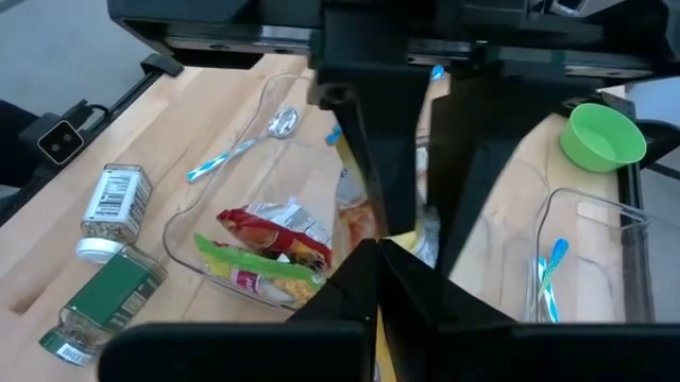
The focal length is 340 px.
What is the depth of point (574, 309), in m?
0.420
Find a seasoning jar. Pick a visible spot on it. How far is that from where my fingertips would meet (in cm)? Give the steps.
Where the fingertips would meet: pixel (374, 251), depth ≈ 10.9 cm
Seasoning jar: pixel (117, 207), depth ≈ 36.3 cm
Forward = object depth − fingertip depth = 36.3 − 10.9 = 25.4 cm
Right of the fingertips ≈ -24.9 cm
Down from the fingertips ≈ -0.3 cm
Distance = √(forward² + right² + down²) = √(25.4² + (-24.9)² + (-0.3)²) = 35.6 cm
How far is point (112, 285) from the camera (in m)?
0.323
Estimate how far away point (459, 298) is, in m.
0.066
